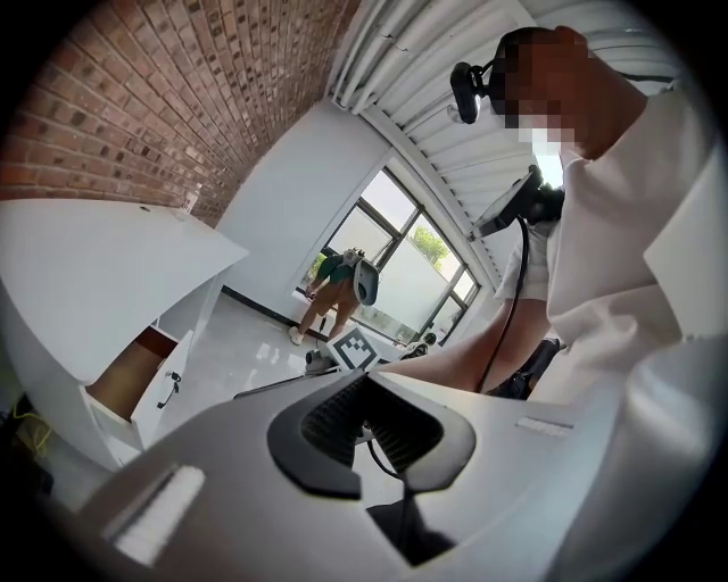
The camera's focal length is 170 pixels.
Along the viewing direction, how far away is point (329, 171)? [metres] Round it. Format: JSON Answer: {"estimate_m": 1.79}
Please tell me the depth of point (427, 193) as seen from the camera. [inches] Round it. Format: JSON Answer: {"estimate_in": 93}
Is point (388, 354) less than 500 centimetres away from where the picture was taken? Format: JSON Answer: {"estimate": true}
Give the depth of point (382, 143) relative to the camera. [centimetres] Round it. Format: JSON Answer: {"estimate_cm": 190}
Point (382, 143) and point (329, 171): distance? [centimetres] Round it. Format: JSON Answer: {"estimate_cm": 87}
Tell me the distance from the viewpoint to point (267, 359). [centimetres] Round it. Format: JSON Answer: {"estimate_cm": 136}
